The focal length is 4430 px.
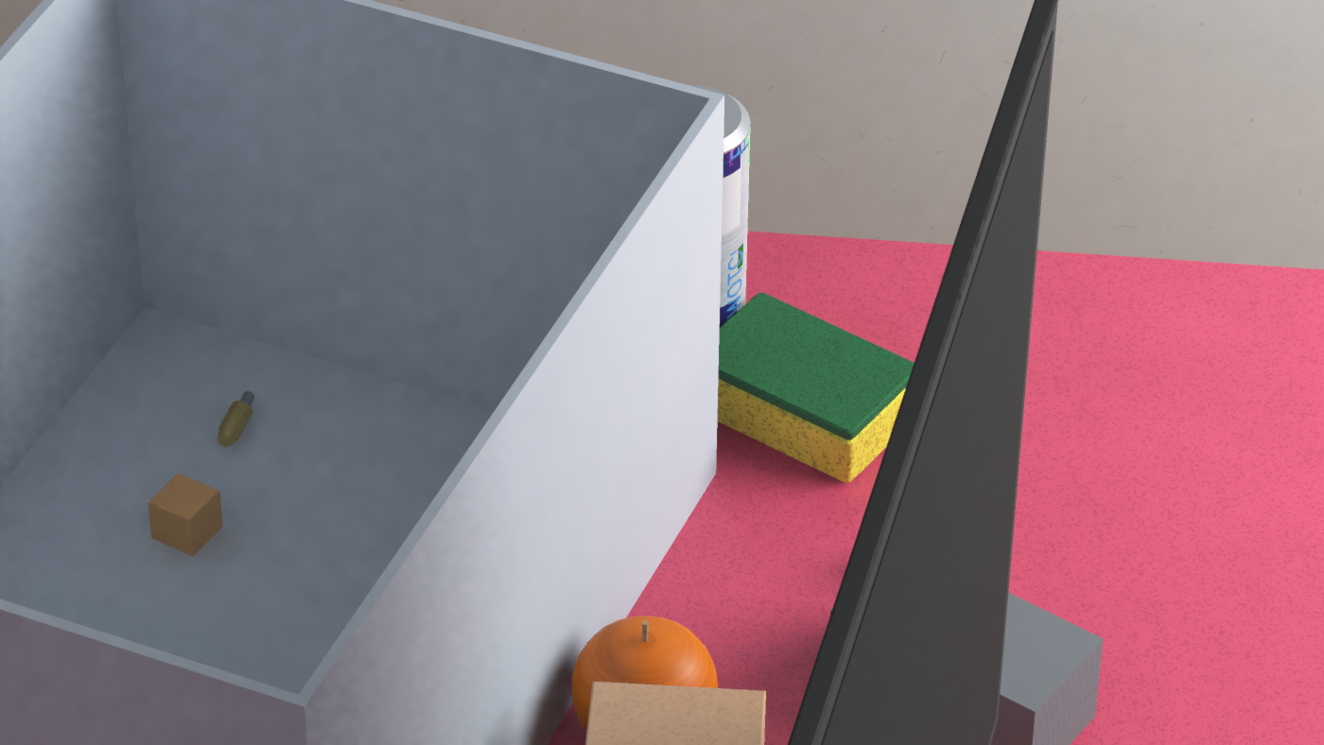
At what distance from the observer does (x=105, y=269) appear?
2.069m

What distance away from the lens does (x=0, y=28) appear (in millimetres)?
2460

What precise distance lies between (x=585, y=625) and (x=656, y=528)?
0.079 m

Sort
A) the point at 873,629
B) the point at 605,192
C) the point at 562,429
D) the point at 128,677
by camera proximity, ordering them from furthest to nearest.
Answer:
the point at 605,192
the point at 562,429
the point at 128,677
the point at 873,629

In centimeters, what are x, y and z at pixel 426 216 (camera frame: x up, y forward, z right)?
(7.1, 200.7, -10.7)

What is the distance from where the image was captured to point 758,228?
8.210 ft

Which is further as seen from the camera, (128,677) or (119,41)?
(119,41)

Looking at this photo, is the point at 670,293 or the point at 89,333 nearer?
the point at 670,293

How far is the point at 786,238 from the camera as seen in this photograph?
7.117 feet

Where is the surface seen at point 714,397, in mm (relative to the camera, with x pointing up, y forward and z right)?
(-11, 2005, 24)

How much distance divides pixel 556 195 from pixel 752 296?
197 millimetres

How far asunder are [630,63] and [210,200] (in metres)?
0.432

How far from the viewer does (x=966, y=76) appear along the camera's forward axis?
7.933ft

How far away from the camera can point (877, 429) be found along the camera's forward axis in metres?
2.036

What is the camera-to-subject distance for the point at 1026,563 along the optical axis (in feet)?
6.553

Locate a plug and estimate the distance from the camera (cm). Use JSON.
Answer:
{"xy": [235, 420], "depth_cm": 204.6}

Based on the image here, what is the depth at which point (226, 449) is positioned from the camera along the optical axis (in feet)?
6.712

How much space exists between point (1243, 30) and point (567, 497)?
684mm
